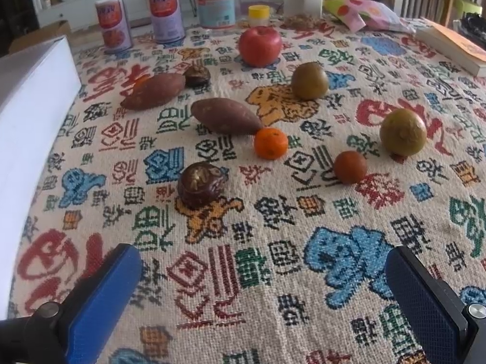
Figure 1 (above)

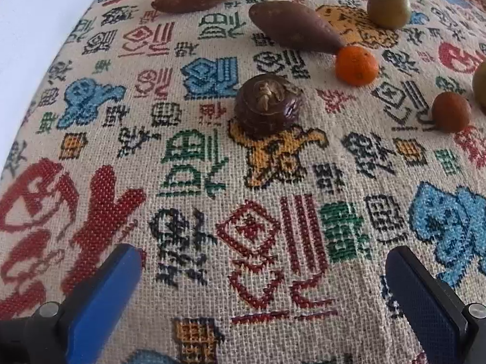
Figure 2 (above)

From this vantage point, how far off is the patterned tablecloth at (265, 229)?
5.8 inches.
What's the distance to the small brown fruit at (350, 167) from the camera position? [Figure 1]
10.2 inches.
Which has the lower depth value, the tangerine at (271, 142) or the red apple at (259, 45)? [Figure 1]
The tangerine.
